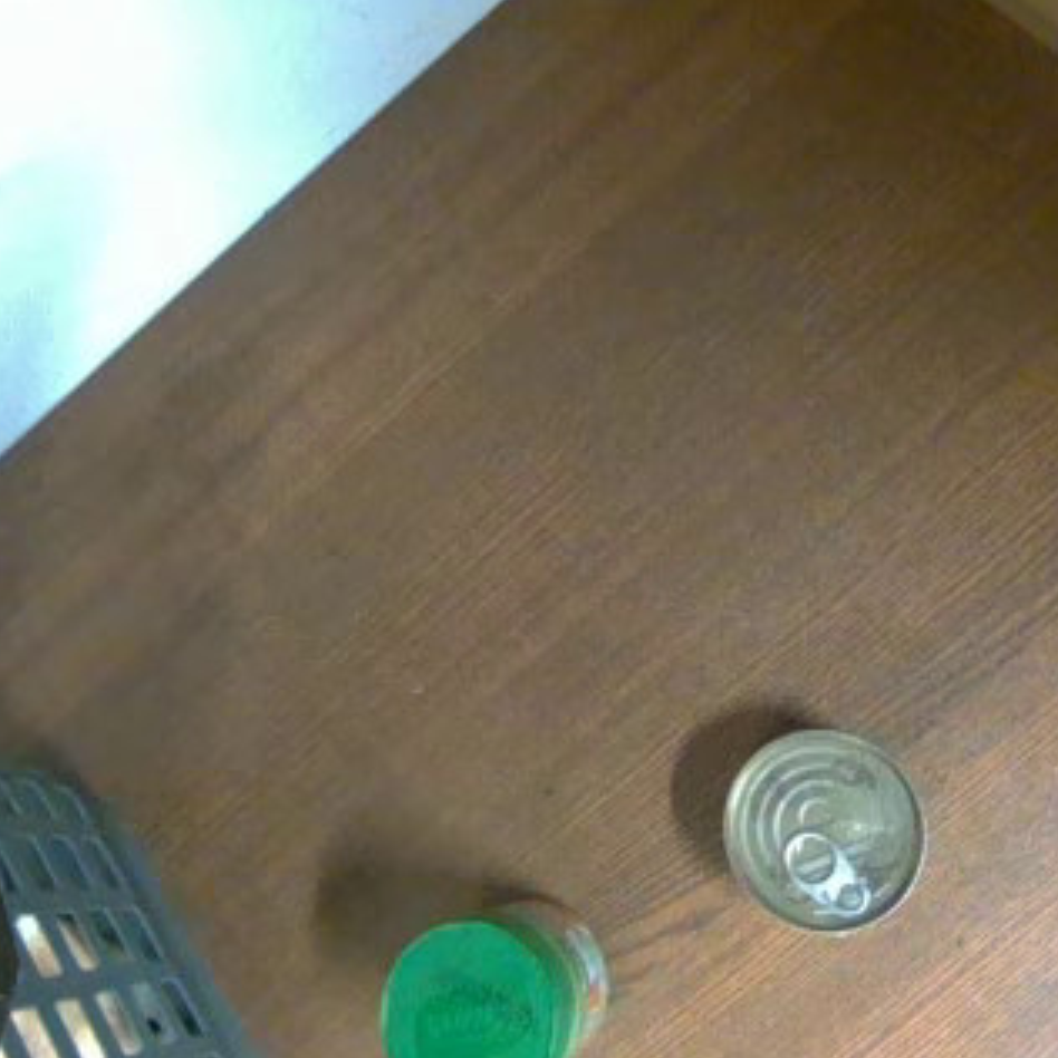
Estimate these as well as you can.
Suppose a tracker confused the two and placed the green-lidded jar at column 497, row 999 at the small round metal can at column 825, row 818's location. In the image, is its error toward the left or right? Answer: Right.
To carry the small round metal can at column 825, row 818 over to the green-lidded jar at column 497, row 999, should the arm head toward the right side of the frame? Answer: No.
